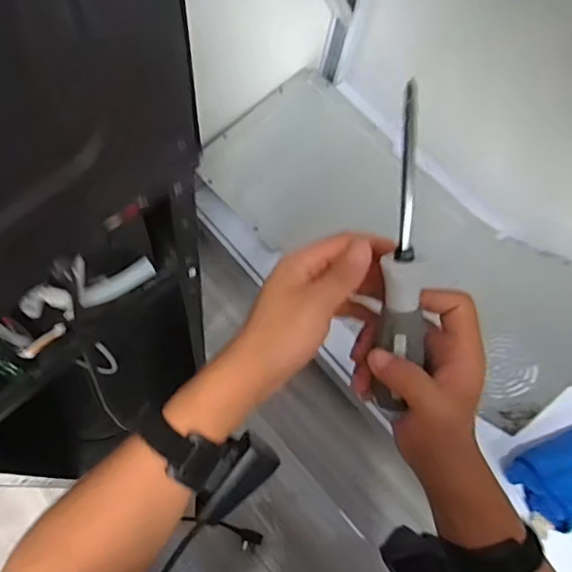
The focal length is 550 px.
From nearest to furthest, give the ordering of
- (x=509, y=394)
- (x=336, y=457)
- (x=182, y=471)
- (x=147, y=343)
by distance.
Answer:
(x=182, y=471) → (x=509, y=394) → (x=147, y=343) → (x=336, y=457)

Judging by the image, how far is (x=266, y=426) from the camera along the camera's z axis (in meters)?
1.03

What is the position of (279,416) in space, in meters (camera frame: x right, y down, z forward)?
(-0.020, 0.254, 1.039)

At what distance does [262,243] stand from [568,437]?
1.787ft

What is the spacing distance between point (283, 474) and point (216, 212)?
19.33 inches

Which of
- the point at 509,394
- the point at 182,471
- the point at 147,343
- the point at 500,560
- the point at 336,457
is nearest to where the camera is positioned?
the point at 182,471

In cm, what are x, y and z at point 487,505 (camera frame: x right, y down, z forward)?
(12.8, 14.7, 37.7)

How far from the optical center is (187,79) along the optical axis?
0.29 m

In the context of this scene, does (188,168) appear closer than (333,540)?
Yes

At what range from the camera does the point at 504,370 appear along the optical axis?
860 millimetres

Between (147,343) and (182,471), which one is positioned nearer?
(182,471)

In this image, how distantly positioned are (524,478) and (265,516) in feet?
1.36

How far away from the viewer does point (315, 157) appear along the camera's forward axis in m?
1.06

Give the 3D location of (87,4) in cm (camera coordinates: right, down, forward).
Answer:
(-8.5, -11.7, 23.0)

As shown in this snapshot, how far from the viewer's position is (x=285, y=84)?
1.05 m

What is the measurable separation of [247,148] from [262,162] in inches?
1.40

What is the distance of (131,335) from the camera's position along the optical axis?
93.8cm

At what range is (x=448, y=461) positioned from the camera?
36.3cm

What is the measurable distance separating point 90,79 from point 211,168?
739 millimetres

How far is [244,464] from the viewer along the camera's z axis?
0.37m

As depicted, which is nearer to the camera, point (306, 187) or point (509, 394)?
point (509, 394)

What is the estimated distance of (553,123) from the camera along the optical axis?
94.8 cm

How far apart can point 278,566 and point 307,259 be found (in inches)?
29.47
